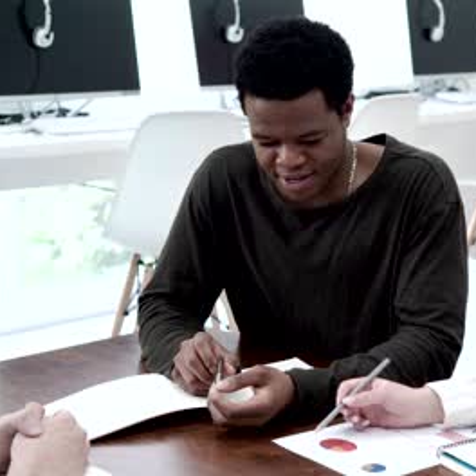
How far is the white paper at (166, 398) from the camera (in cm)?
130.2
